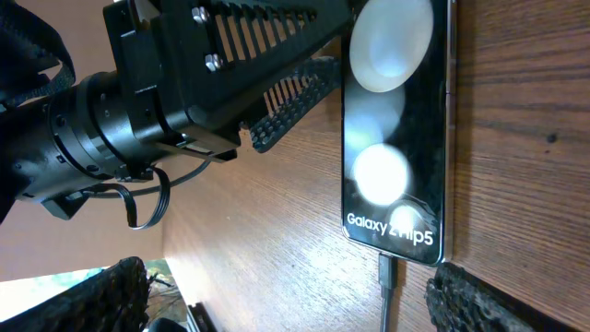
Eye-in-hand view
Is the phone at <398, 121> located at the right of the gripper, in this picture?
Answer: yes
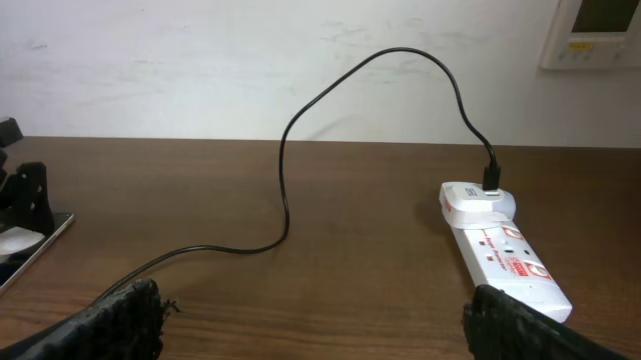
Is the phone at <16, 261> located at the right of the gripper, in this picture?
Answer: no
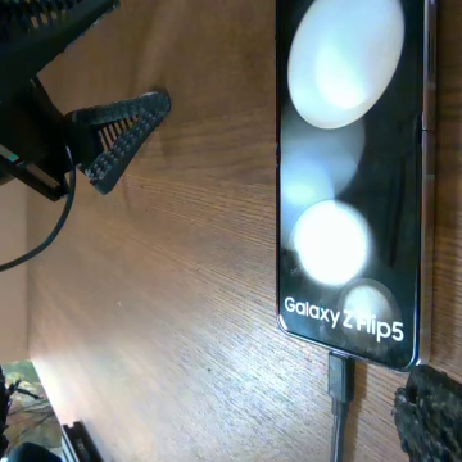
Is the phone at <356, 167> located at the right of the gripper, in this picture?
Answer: yes
